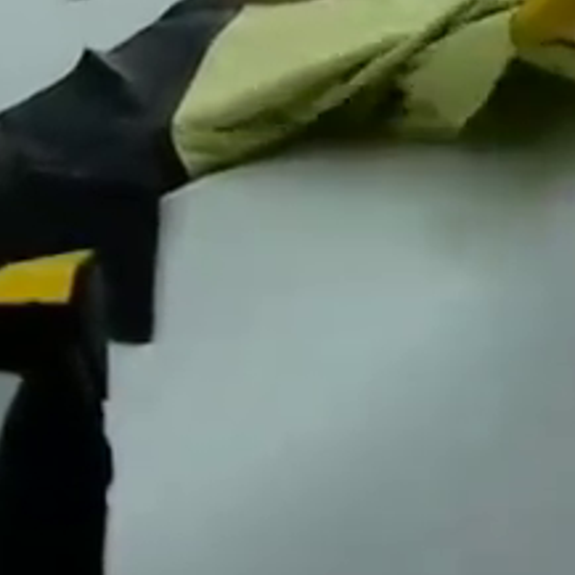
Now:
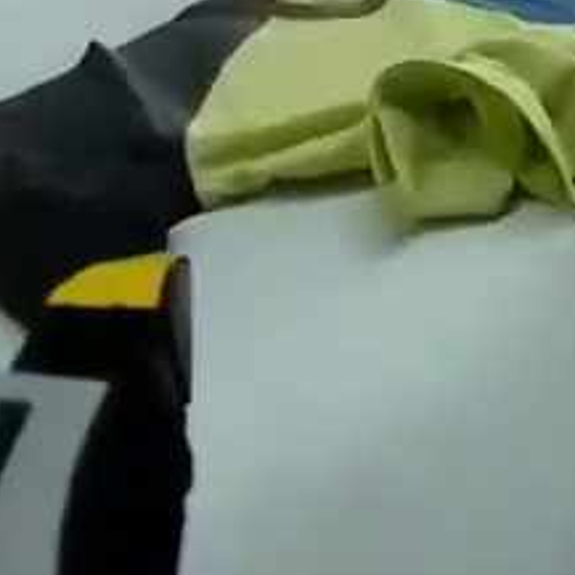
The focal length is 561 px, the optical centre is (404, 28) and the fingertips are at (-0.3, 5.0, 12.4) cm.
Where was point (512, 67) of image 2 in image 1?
[472, 26]
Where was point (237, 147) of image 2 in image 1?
[221, 121]
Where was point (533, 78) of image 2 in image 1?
[493, 33]
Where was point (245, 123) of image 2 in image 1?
[228, 100]
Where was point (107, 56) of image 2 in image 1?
[100, 60]
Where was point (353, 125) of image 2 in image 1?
[329, 92]
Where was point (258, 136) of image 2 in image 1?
[241, 110]
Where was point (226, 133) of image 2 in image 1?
[211, 111]
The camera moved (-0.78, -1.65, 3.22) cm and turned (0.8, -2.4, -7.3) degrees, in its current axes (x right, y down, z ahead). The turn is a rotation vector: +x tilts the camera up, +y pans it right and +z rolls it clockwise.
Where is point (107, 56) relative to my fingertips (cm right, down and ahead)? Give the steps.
Match in image 1: (100, 60)
Lens distortion: too large to triangulate
Estimated depth ≈ 31.0 cm
Right of the camera ≈ -18.3 cm
Down from the camera ≈ 1.8 cm
From the fingertips = (right, down, depth) − fingertips = (-18.3, 1.8, 31.0) − (-0.3, 5.0, 12.4) = (-18.0, -3.2, 18.6) cm
If I closed now, would that point be between the fingertips? no
